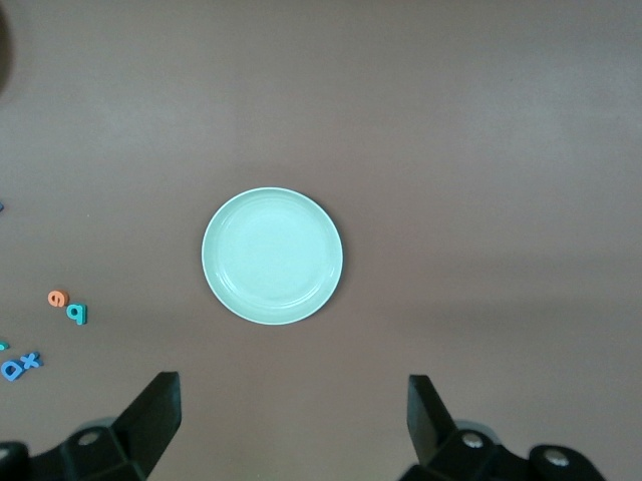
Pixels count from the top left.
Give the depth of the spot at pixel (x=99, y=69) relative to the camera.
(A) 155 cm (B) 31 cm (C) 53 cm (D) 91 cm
(C)
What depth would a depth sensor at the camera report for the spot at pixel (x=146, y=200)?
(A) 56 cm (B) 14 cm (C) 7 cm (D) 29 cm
(A)
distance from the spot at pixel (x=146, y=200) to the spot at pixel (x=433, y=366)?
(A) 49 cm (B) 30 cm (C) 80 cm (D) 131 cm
(A)
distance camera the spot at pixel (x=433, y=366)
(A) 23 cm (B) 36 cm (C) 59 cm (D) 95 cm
(C)
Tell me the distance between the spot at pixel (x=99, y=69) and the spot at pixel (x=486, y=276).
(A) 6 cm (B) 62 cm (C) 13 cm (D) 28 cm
(B)
